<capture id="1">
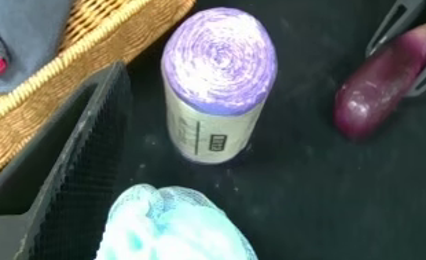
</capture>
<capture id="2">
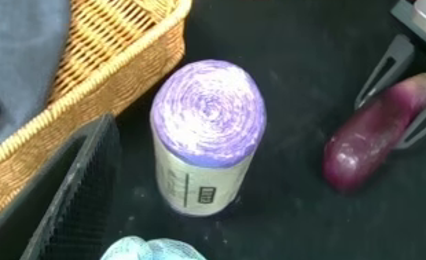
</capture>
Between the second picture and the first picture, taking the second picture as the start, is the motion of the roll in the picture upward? yes
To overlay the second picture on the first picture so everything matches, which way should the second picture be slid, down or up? up
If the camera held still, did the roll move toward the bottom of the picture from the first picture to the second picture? yes
